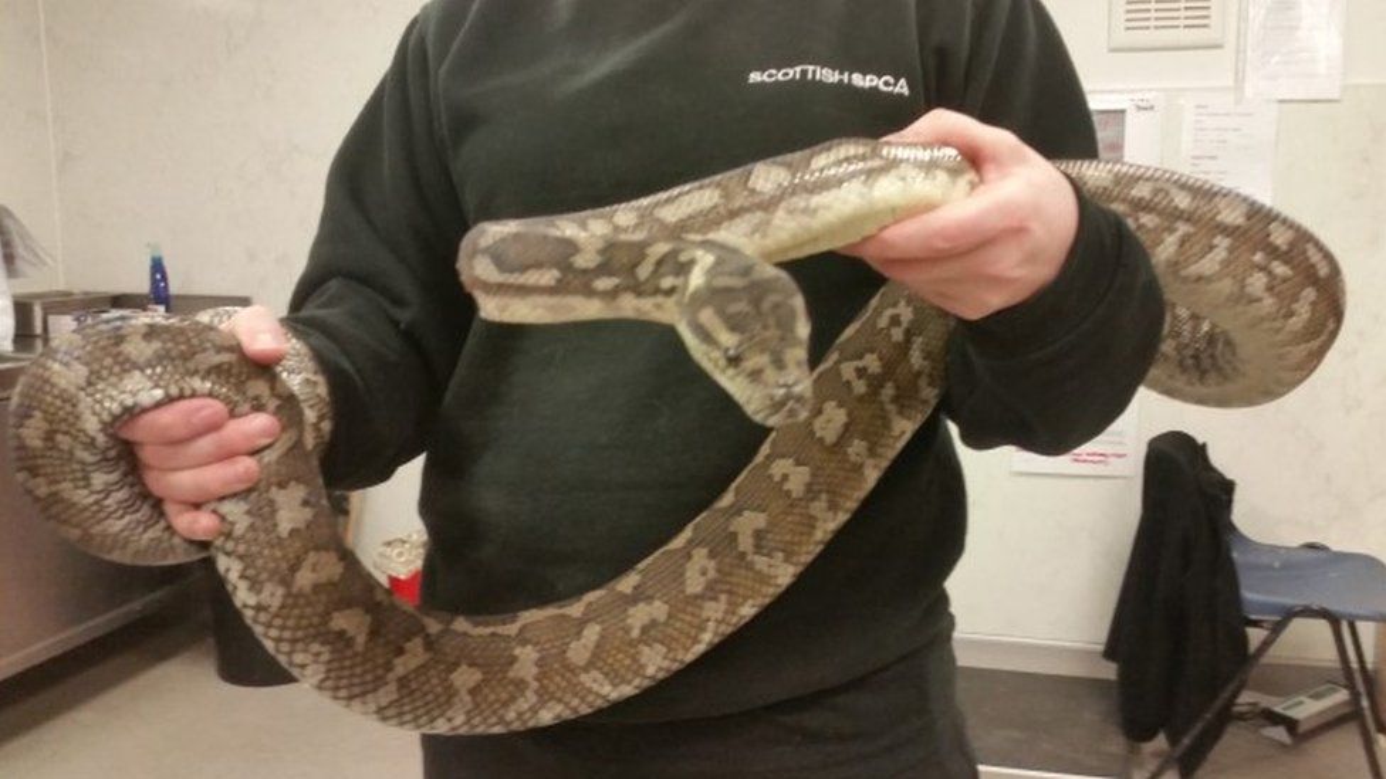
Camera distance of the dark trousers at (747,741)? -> 1.18 metres
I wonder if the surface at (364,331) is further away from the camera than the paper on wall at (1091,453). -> no
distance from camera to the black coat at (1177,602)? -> 2.54 metres
